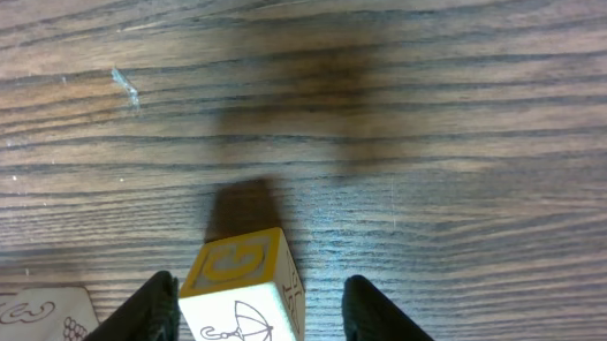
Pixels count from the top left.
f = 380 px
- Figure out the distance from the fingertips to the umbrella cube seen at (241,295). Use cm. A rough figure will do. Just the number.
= 1
